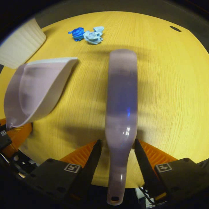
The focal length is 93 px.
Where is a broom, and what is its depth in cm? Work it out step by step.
Position in the image: (121, 96)
Edges: (105, 126), (137, 128)
Size in the image = √((137 - 105)² + (128 - 126)²) = 32 px
Actual size ≈ 3.9 cm
Distance = focal length × actual size / size in the image = 93 × 3.9 / 32 = 11.3 cm
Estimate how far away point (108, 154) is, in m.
0.141
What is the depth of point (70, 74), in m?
0.152
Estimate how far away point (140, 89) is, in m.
0.145
